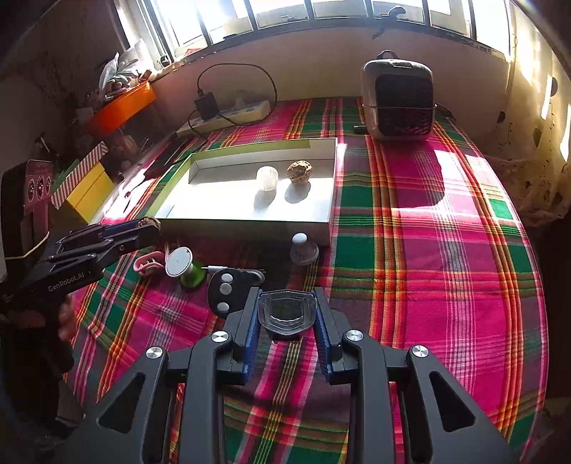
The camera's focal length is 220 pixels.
<question>Find the distance between the spot at pixel (405, 284) and the camera. Answer in m.</question>
<answer>Approximately 0.168 metres</answer>
<question>For this image, is the spot at pixel (187, 243) less than 0.4 metres away from the camera?</question>
<answer>Yes</answer>
<question>Depth reading at the spot at pixel (204, 136) in m?</question>
<answer>Approximately 0.473 metres</answer>
<question>Depth ordering question: the spot at pixel (390, 164) in front of the spot at pixel (315, 300) relative to the camera?</question>
<answer>No</answer>
